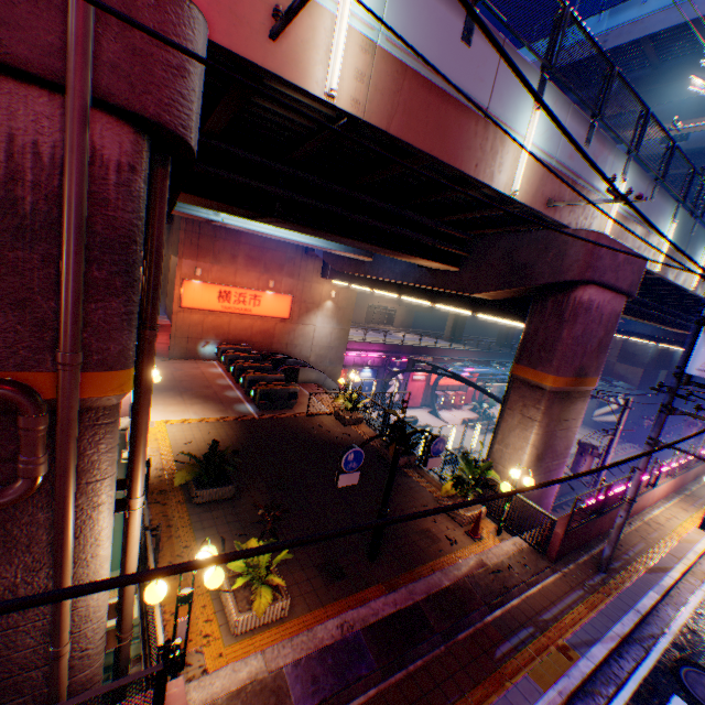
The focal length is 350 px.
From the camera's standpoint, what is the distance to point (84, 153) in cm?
341

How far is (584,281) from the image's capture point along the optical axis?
9852mm

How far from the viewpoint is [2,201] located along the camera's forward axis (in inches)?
133

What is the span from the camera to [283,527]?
9.20 m

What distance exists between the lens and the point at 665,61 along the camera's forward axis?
925 inches

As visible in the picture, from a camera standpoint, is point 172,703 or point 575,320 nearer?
point 172,703

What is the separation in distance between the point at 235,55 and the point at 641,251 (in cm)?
1479

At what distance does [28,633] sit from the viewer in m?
4.63

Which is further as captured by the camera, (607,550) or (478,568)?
(607,550)

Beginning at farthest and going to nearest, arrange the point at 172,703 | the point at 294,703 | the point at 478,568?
the point at 478,568, the point at 294,703, the point at 172,703

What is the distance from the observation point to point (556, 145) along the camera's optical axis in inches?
343

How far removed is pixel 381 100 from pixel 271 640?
31.7 ft

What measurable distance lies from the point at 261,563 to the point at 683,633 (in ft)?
35.0

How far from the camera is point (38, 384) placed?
3.92 meters

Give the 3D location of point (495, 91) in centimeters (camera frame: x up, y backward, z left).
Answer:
(531, -719, -291)

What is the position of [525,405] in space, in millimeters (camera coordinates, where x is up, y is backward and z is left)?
(-1718, -11336, -5579)

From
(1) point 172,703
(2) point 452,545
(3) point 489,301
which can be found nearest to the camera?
(1) point 172,703

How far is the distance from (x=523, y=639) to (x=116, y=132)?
1120 centimetres

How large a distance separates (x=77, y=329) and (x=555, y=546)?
39.7ft

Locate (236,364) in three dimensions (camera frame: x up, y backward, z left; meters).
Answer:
(-0.62, -18.78, 6.19)

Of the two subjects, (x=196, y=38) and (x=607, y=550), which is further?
(x=607, y=550)

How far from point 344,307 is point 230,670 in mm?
22254

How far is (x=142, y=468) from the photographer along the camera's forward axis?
5270mm
